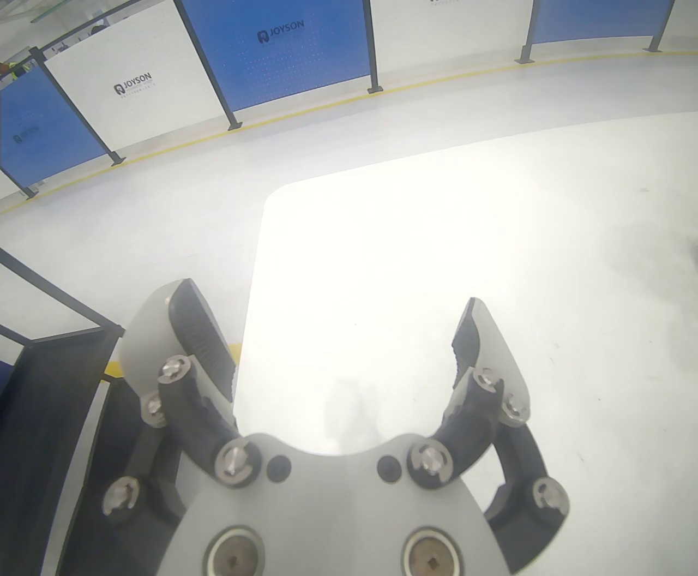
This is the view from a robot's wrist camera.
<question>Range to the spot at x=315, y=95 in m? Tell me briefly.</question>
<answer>Close to 2.59 metres.</answer>
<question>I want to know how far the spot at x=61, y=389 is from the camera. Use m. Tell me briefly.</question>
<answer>0.68 metres from the camera.</answer>
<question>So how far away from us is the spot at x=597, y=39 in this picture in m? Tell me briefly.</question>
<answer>Looks like 2.19 metres.</answer>
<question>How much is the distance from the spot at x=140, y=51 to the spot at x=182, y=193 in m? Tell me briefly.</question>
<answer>approx 1.49 metres</answer>
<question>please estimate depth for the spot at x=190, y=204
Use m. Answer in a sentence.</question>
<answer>I'd estimate 2.05 metres.</answer>
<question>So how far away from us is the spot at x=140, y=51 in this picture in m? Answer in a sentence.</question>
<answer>That's 2.21 metres.</answer>
